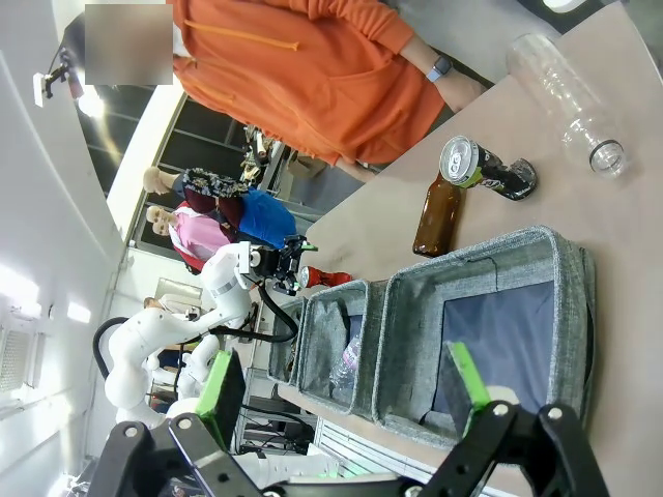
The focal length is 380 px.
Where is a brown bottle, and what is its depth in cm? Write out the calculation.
Location: (440, 211)
Edges: (423, 212), (456, 221)
Apparent size = sqrt((456 - 423)^2 + (221 - 212)^2) = 34 px
Physical size: about 5.4 cm
Distance = focal length * physical size / apparent size = 380 * 5.4 / 34 = 60.4 cm
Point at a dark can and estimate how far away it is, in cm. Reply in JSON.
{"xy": [468, 166], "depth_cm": 38.9}
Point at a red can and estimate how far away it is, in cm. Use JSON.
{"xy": [312, 276], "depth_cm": 85.7}
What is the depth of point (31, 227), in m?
2.242
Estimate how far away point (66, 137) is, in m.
2.512
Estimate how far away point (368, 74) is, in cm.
70.1
